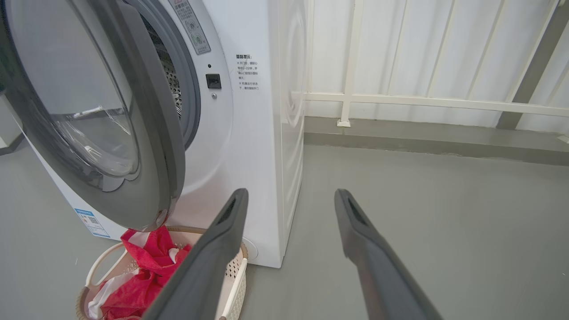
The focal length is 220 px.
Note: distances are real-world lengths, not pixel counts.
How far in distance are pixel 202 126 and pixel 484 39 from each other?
1.341 metres

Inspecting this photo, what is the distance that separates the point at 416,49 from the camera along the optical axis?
1.069 metres

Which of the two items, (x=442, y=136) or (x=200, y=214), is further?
(x=442, y=136)

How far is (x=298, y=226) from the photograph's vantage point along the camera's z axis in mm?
709

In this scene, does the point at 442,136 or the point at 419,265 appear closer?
the point at 419,265

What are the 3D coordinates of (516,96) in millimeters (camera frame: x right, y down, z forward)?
(1209, -419, 1058)

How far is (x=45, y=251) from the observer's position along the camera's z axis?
0.654m

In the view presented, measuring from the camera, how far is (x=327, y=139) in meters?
1.181

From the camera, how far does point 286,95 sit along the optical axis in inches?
15.90

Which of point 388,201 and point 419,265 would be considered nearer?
point 419,265

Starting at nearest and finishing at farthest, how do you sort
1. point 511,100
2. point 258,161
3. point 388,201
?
point 258,161 → point 388,201 → point 511,100

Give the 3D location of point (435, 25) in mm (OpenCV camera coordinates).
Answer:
(733, -728, 1002)

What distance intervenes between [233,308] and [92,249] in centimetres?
56.4

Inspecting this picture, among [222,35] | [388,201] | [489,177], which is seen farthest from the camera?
[489,177]

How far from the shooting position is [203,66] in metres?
0.337

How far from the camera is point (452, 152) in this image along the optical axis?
42.21 inches

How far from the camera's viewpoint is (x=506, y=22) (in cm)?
96.3

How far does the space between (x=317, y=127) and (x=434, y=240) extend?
793 millimetres

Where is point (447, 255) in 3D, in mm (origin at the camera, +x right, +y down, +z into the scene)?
(467, 221, 603)

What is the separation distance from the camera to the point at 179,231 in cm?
52.6

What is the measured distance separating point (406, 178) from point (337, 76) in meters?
0.654

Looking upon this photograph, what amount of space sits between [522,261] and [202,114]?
90.2 centimetres

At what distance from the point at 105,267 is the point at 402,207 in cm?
95.1
